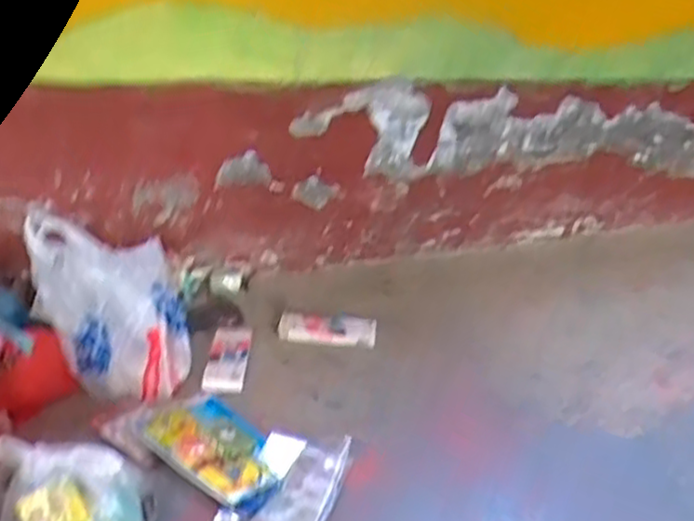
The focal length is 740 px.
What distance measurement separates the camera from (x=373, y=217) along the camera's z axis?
2.126 metres

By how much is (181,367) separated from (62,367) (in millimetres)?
220

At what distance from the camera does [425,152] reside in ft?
7.264

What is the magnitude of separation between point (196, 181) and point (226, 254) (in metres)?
0.245

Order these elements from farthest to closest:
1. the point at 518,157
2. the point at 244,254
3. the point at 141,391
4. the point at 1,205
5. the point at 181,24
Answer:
the point at 518,157
the point at 244,254
the point at 181,24
the point at 1,205
the point at 141,391

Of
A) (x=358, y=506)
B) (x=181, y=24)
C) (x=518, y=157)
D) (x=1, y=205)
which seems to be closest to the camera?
(x=358, y=506)

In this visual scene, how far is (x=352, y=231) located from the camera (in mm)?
2104

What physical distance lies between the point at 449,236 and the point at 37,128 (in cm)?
126.2

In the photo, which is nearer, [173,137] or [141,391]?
[141,391]

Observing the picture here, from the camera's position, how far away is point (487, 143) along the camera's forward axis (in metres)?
2.332

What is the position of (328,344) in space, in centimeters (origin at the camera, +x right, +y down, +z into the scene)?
(-4.1, 19.2, 167.9)

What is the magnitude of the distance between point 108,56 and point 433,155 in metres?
0.949

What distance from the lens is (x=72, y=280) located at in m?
1.361

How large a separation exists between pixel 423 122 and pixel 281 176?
0.512 meters

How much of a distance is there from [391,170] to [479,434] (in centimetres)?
106.3

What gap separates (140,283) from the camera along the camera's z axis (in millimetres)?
1423

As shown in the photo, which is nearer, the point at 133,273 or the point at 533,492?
the point at 533,492

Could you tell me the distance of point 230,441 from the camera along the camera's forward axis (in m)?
1.257

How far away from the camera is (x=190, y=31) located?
1803 millimetres

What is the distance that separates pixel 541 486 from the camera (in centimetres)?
122.5

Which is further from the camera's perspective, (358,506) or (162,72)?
(162,72)

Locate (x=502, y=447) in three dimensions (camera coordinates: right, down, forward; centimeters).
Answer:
(26.8, 32.1, 126.9)

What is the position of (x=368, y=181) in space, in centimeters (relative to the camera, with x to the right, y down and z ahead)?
(6.2, -22.4, 210.7)
